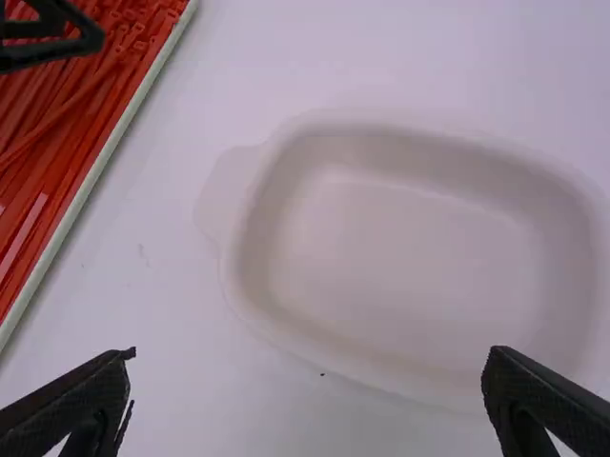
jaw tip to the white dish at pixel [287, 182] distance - 6.2 inches
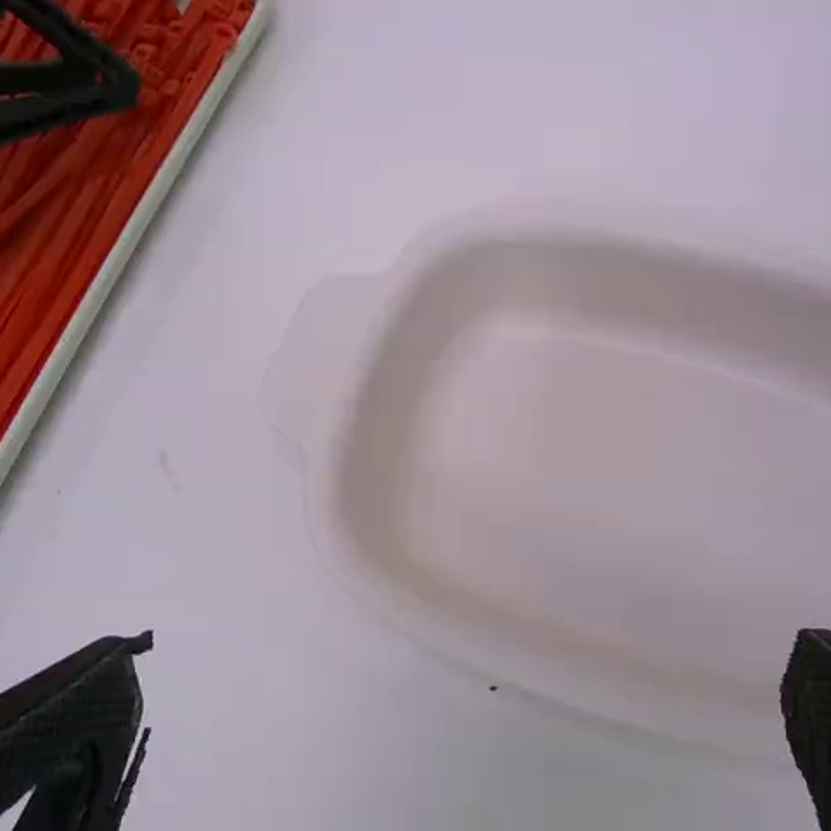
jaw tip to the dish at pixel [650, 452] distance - 6.1 inches
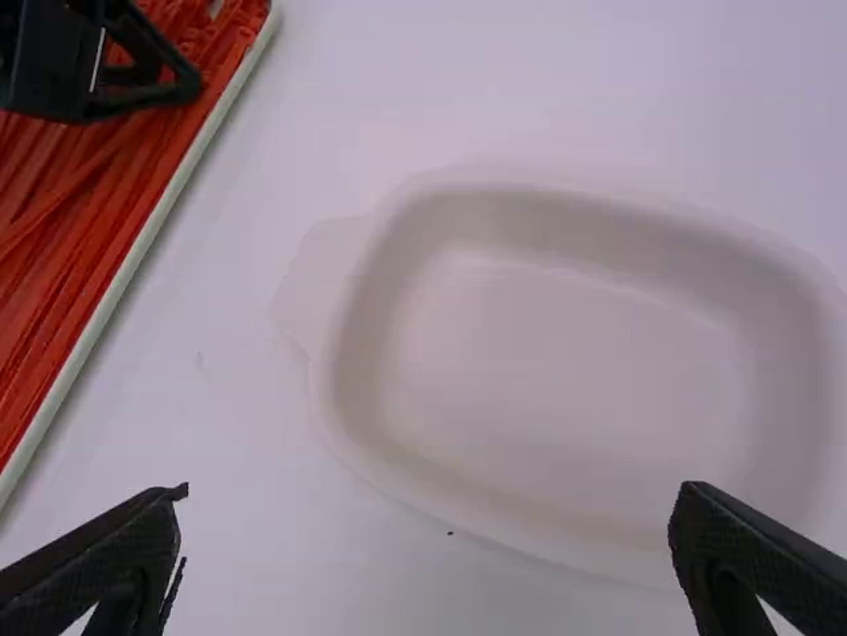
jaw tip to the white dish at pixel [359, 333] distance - 5.2 inches
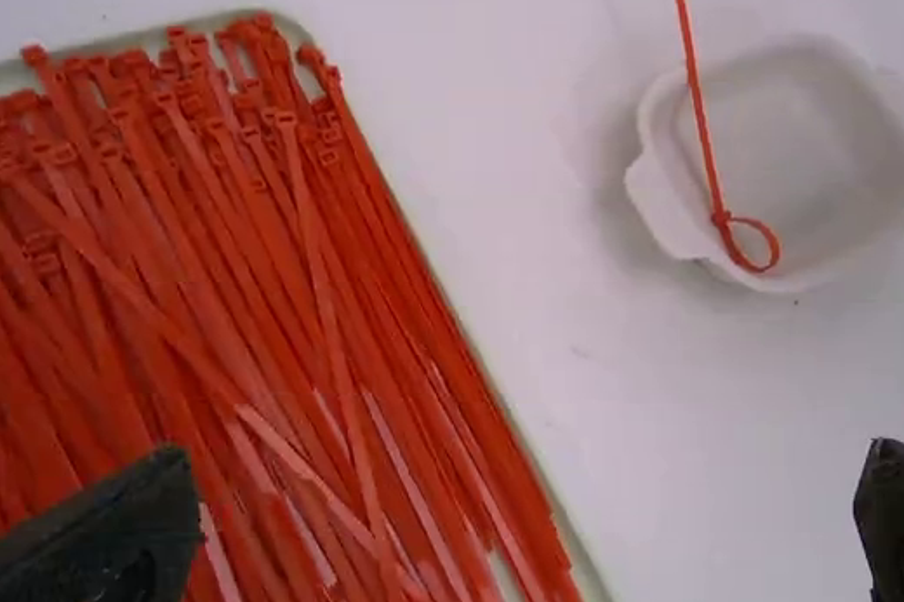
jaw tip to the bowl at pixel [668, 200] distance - 10.7 inches
